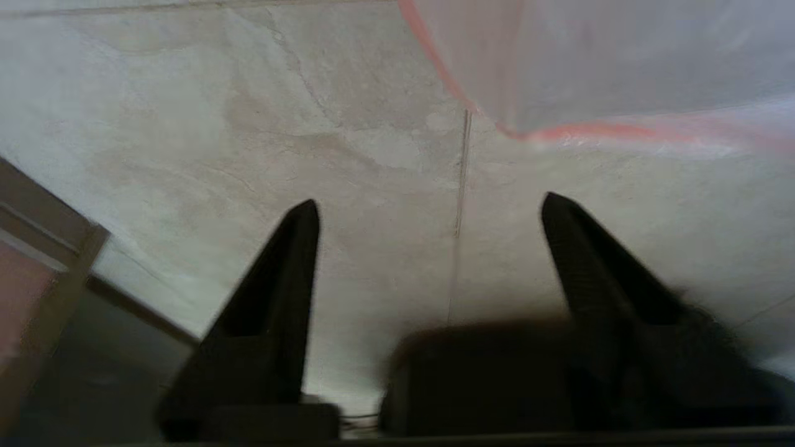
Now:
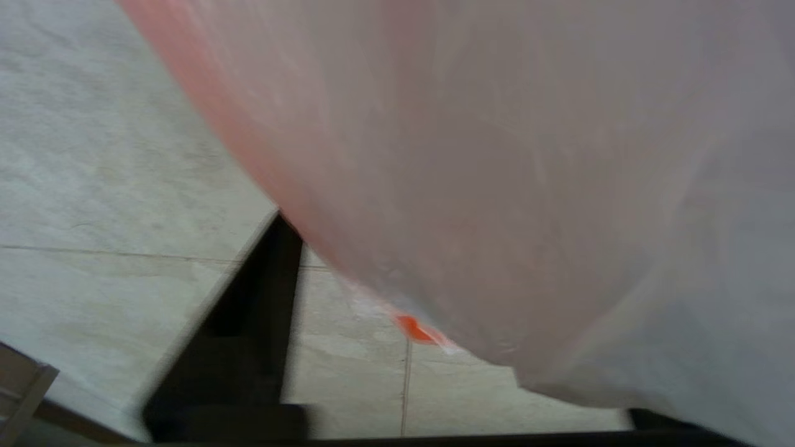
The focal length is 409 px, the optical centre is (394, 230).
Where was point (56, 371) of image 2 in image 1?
[106, 233]
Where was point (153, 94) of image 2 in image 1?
out of view
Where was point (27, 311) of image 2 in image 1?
[67, 139]
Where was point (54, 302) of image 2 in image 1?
[92, 120]
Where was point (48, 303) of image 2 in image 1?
[86, 124]
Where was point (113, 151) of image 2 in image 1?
out of view
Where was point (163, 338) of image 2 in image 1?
[206, 173]
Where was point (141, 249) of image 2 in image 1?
[173, 17]
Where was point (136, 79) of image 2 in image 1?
out of view
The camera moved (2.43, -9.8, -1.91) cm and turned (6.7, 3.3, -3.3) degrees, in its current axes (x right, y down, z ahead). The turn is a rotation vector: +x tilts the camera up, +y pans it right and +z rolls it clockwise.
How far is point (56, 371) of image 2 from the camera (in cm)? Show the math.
Same point in image 1: (106, 233)
Lens distortion: small
Without the rotation = (106, 233) rotated by (-6.7, -3.3, 3.3) degrees = (66, 264)
Shift in y = 264 - 371 = -107 px
Pixels from centre = 264 - 230 = 34 px
Depth = (focal length · move down - pixels from centre · move ahead) / shift = (409 · (-9.8) - 34 · (-1.91)) / (-107) = (-4008.2 - (-64.94)) / (-107) = -3943.26 / (-107) = 36.9 cm
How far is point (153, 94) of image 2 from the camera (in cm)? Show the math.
Same point in image 1: out of view, so can't triangulate
Depth by eye ≈ 14.5 cm
